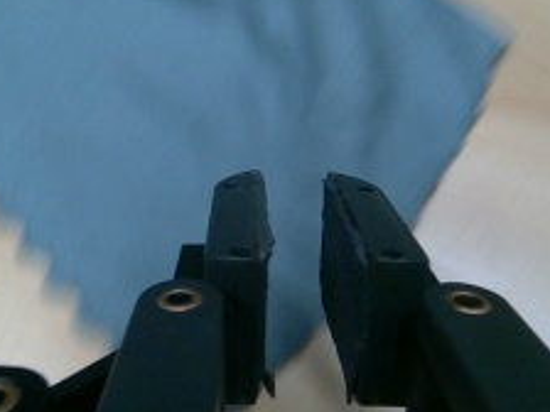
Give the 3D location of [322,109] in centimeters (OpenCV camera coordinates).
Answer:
(1.3, -2.7, 15.2)

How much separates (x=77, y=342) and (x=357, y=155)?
0.085 m

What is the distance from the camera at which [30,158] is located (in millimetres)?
146

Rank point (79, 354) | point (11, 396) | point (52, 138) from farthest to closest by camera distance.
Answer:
point (52, 138) → point (79, 354) → point (11, 396)

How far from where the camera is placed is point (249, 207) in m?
0.093

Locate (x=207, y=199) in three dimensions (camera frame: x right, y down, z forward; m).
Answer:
(-0.018, -0.002, 0.139)

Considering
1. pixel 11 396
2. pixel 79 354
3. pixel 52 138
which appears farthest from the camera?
pixel 52 138

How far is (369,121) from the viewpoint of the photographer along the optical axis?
0.149 m

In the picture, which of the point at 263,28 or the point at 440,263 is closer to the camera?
the point at 440,263

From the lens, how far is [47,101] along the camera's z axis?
0.155 m

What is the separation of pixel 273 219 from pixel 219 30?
0.073m

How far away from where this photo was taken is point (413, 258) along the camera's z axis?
0.077 meters

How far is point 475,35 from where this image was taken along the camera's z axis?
163 mm

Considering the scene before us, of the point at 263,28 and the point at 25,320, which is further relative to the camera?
the point at 263,28

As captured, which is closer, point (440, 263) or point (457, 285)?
point (457, 285)

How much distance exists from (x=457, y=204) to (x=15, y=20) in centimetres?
14.9

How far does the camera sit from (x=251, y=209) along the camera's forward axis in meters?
0.092

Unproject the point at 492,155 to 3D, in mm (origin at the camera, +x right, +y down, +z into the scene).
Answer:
(57, -13, 143)

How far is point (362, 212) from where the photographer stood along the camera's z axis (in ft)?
0.297

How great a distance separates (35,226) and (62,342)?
33 millimetres

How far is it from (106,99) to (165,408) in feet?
0.395

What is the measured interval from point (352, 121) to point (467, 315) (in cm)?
8.8

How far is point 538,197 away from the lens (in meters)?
0.137
